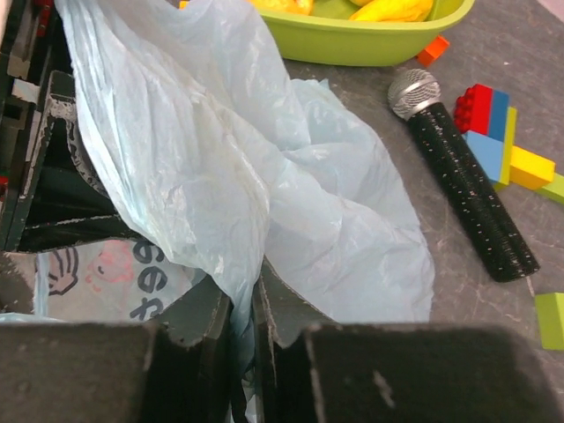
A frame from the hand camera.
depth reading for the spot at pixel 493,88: 477 mm
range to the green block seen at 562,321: 365 mm
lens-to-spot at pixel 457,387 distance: 32 mm
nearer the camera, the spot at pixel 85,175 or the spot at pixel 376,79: the spot at pixel 85,175
